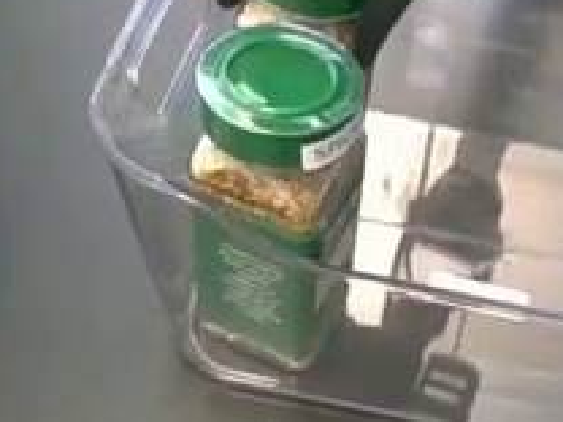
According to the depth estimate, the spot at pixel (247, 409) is 11.8 in from the camera.
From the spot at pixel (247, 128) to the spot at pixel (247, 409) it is 4.4 in.
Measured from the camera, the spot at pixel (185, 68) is 11.9 in away.
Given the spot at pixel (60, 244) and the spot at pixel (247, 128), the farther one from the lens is the spot at pixel (60, 244).
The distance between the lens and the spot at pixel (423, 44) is 14.5 in.
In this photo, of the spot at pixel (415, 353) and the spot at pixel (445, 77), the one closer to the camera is the spot at pixel (415, 353).
